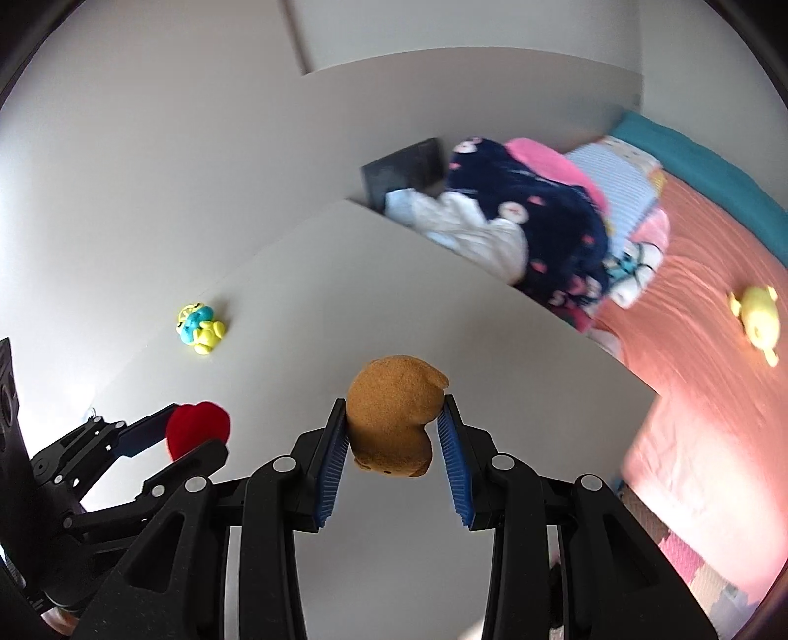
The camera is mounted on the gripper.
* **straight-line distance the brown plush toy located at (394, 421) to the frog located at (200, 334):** 31.0 centimetres
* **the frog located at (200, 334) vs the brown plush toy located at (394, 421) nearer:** the brown plush toy
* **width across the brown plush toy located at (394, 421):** 3.1 centimetres
